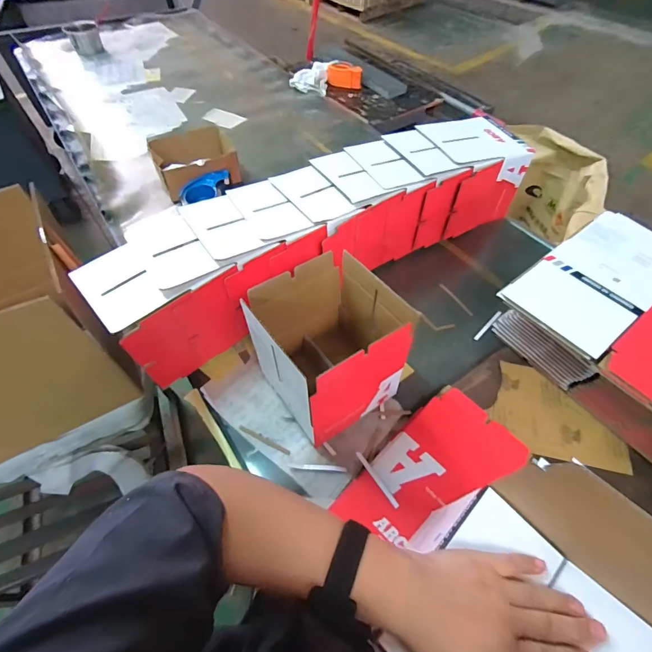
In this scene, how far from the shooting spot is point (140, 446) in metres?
1.14

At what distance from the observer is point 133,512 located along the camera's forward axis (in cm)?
25.4

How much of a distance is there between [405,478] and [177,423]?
42.68 inches

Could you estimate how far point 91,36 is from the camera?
149.0 cm

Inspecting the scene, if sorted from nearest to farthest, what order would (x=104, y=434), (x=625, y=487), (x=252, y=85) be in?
(x=625, y=487) → (x=104, y=434) → (x=252, y=85)

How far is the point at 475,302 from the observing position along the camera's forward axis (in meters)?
0.77

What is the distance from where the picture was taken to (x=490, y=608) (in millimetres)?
286

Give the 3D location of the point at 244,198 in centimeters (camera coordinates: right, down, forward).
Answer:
(-14.9, -23.4, 68.4)

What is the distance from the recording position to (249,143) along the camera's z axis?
3.445ft

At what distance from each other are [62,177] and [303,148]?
6.170ft

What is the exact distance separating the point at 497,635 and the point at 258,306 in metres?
0.46

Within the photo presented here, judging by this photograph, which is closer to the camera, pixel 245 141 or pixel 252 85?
pixel 245 141

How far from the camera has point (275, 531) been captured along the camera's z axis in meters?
0.28

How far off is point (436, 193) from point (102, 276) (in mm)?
629

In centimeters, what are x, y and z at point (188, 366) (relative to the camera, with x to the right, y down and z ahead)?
(-24.9, 7.5, 67.1)

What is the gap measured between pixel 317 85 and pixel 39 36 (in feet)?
4.06

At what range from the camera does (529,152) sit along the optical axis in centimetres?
79.3

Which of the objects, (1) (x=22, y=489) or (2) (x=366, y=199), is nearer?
(2) (x=366, y=199)

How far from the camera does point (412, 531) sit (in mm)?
513

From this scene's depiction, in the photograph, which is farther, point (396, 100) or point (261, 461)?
point (396, 100)

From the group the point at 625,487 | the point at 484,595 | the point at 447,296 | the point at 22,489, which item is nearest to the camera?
the point at 484,595

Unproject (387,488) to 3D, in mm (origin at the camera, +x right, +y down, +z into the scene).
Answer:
(91, 240, 543)

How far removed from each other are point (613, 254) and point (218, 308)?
0.70 m
